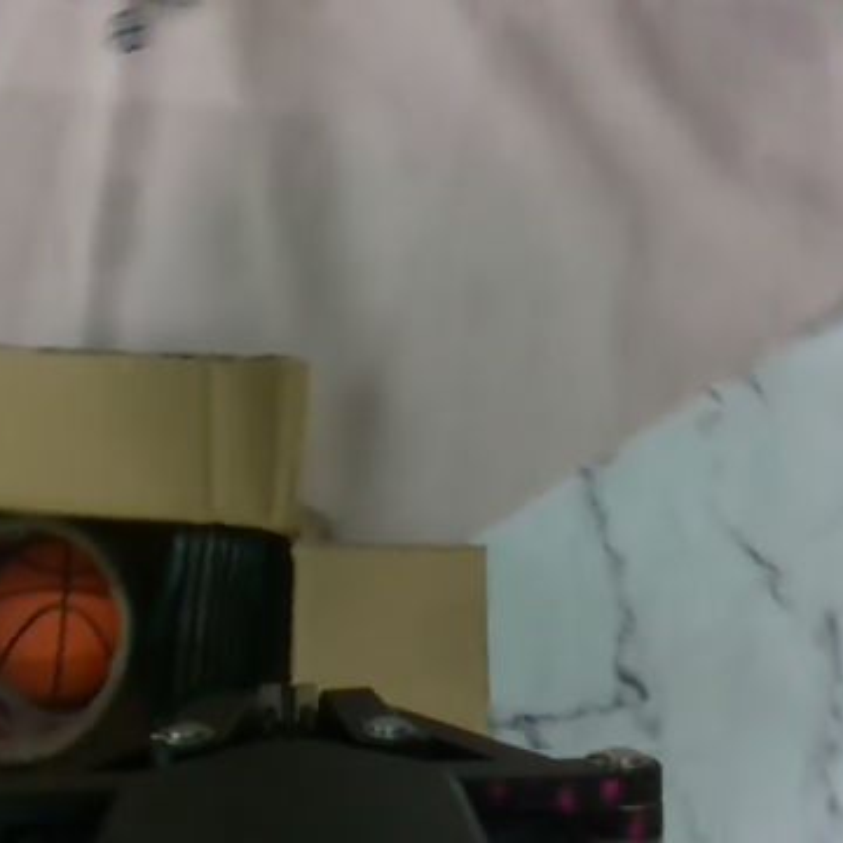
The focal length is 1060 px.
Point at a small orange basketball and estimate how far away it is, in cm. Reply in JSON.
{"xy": [48, 610], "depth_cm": 38.7}
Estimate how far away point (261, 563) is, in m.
0.392
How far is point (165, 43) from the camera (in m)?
0.456
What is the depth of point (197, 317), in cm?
45.1
